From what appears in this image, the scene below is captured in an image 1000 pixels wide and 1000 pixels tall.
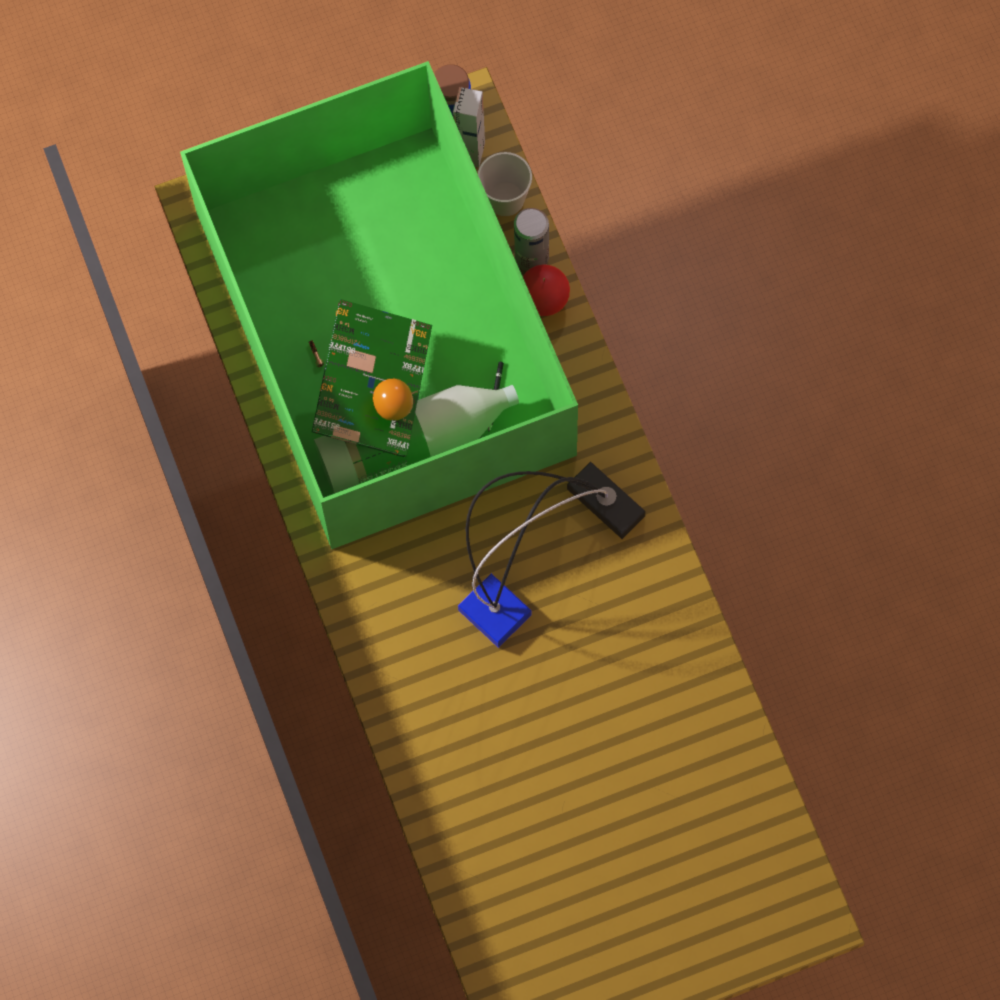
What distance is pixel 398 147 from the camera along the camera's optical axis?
477.8cm

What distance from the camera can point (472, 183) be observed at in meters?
4.574

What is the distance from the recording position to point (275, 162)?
4686mm

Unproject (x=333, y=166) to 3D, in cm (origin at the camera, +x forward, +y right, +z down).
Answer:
(476.9, -26.2, -52.6)

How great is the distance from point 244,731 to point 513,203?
1.115 meters

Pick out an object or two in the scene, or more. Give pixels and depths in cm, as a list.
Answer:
- cup [505, 182]: 475.4 cm
- can [531, 238]: 458.4 cm

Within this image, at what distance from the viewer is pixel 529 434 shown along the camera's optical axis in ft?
14.560

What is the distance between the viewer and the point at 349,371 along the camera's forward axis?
4519 mm

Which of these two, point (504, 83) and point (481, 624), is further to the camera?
point (504, 83)

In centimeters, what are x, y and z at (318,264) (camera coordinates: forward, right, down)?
(471.5, -28.3, -36.7)

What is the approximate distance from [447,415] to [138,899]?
44.53 inches

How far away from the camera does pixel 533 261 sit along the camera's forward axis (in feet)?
15.300

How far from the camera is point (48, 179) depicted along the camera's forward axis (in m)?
5.562

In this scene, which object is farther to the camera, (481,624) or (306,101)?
(306,101)

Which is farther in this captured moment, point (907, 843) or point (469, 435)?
point (907, 843)

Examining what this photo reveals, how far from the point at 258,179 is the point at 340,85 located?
940 mm

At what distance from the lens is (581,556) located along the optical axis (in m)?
4.558

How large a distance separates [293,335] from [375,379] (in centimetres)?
21.4
